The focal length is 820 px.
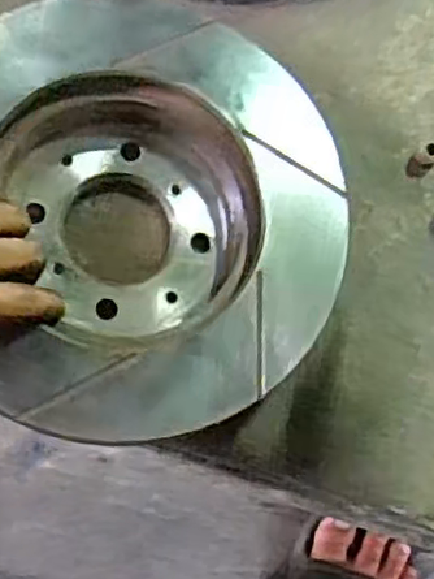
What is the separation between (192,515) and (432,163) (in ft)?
1.19

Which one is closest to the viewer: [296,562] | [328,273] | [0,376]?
[0,376]

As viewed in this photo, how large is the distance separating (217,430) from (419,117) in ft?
0.78

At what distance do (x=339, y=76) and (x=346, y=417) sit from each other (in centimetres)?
22.0

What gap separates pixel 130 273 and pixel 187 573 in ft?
1.06

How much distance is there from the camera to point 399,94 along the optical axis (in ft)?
1.78

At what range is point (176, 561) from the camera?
2.269 ft

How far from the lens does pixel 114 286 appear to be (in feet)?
1.59

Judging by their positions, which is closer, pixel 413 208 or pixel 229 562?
pixel 413 208

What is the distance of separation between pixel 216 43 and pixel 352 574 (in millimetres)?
423

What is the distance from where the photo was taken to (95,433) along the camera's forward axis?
42.0cm

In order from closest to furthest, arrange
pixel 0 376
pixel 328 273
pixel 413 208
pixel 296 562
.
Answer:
pixel 0 376 < pixel 328 273 < pixel 413 208 < pixel 296 562

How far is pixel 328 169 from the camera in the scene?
0.48m

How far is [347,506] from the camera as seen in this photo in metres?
0.49

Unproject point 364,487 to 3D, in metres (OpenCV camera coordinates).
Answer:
(0.089, 0.120, 0.490)

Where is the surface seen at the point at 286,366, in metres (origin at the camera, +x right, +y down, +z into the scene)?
(0.038, 0.042, 0.448)

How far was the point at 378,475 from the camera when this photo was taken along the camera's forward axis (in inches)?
19.25

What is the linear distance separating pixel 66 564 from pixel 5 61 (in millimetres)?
425

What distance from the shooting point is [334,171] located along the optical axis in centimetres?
48.2

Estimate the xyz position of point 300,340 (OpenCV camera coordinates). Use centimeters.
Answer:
(4.6, 2.8, 45.4)

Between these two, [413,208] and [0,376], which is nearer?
[0,376]

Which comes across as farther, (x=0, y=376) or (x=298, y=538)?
(x=298, y=538)

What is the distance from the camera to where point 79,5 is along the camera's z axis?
0.47 metres
